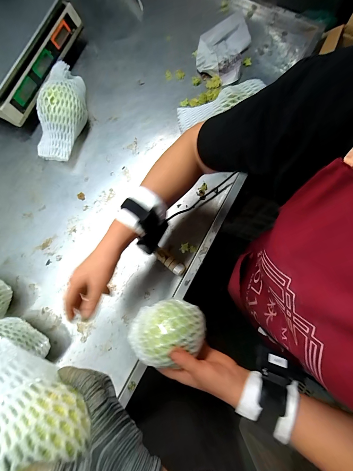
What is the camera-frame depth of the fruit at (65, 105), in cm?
54.2
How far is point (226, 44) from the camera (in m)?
0.58
